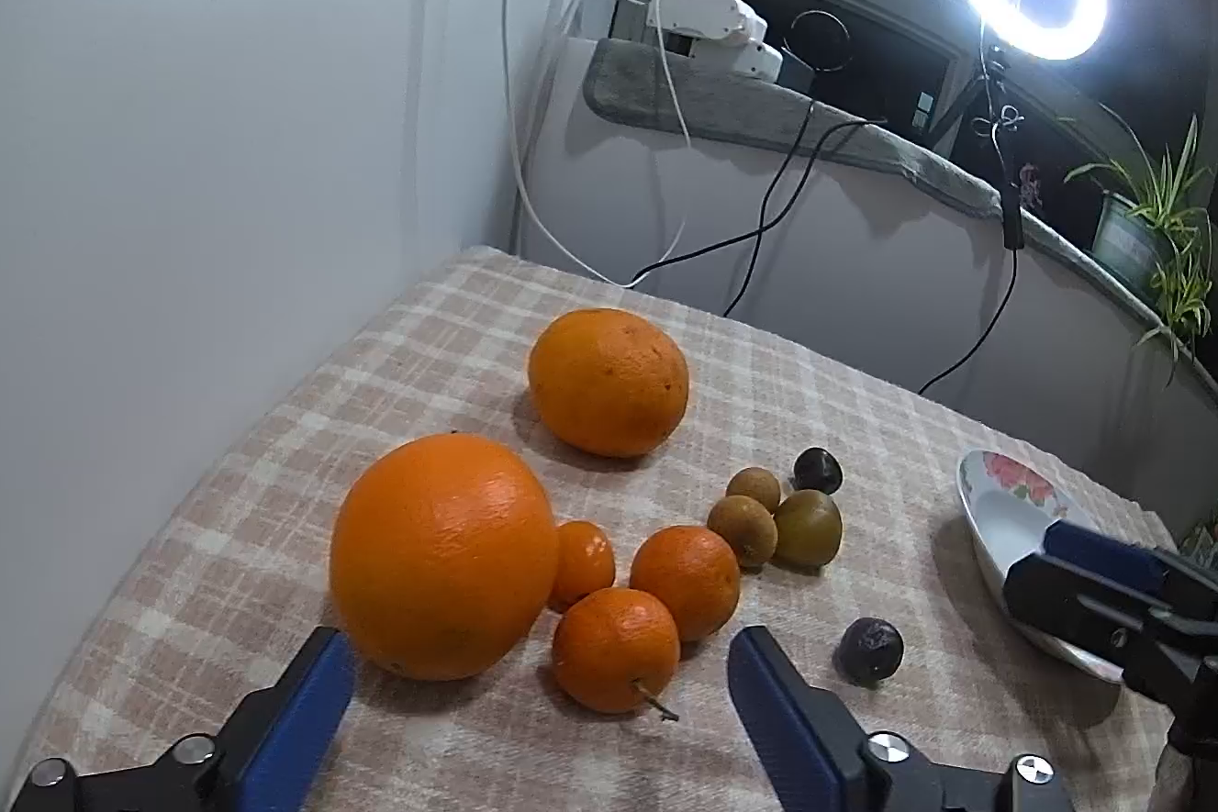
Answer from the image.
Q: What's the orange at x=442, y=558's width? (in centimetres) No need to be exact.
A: roughly 6 centimetres
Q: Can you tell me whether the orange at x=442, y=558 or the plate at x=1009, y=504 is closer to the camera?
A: the orange
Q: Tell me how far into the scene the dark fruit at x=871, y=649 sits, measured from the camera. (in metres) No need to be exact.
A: roughly 0.17 metres
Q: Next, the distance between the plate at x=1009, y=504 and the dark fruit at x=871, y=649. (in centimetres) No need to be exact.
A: roughly 20 centimetres
